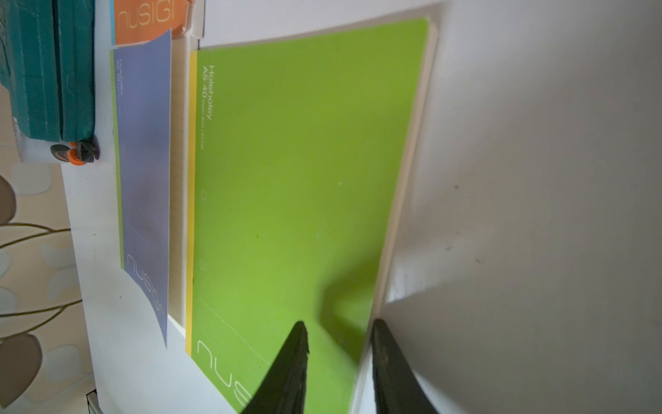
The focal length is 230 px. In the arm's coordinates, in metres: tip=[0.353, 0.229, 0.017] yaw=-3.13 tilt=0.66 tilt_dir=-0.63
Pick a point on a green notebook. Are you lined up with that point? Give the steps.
Green notebook: pixel (302, 108)
Going straight down, the gripper lands at: (343, 326)
Offset right in the picture ~ -0.018 m
Offset up in the picture ~ 0.088 m
Picture right, in the arm's axes = (cos(yaw), sin(yaw)) = (cos(-3.13), sin(-3.13)) = (-1.000, -0.012)
Picture up, in the arm's axes = (-sin(yaw), cos(yaw)) = (0.012, -1.000)
Move = offset right * picture right + offset up * picture up = -0.018 * (-1.000, -0.012) + 0.088 * (0.012, -1.000) = (0.019, -0.088) m
Target = tip + move = (0.353, 0.229) + (0.019, -0.088) = (0.372, 0.141) m
Distance to move = sqrt(0.019**2 + (-0.088)**2) = 0.090 m
Lined up (within 0.02 m)? 0.090 >= 0.02, so no
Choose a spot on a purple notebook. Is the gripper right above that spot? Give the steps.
Purple notebook: pixel (141, 63)
Going straight down, the gripper lands at: (343, 326)
Offset right in the picture ~ -0.174 m
Offset up in the picture ~ 0.142 m
Picture right, in the arm's axes = (cos(yaw), sin(yaw)) = (cos(-3.13), sin(-3.13)) = (-1.000, -0.012)
Picture up, in the arm's axes = (-sin(yaw), cos(yaw)) = (0.012, -1.000)
Move = offset right * picture right + offset up * picture up = -0.174 * (-1.000, -0.012) + 0.142 * (0.012, -1.000) = (0.176, -0.140) m
Target = tip + move = (0.353, 0.229) + (0.176, -0.140) = (0.529, 0.089) m
Distance to move = sqrt(0.176**2 + (-0.140)**2) = 0.225 m
Lined up (within 0.02 m)? 0.225 >= 0.02, so no
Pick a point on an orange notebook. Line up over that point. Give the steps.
Orange notebook: pixel (141, 18)
Going straight down, the gripper lands at: (343, 326)
Offset right in the picture ~ -0.170 m
Offset up in the picture ~ 0.172 m
Picture right, in the arm's axes = (cos(yaw), sin(yaw)) = (cos(-3.13), sin(-3.13)) = (-1.000, -0.012)
Picture up, in the arm's axes = (-sin(yaw), cos(yaw)) = (0.012, -1.000)
Move = offset right * picture right + offset up * picture up = -0.170 * (-1.000, -0.012) + 0.172 * (0.012, -1.000) = (0.172, -0.170) m
Target = tip + move = (0.353, 0.229) + (0.172, -0.170) = (0.525, 0.059) m
Distance to move = sqrt(0.172**2 + (-0.170)**2) = 0.242 m
Lined up before moving (within 0.02 m)? 0.242 >= 0.02, so no
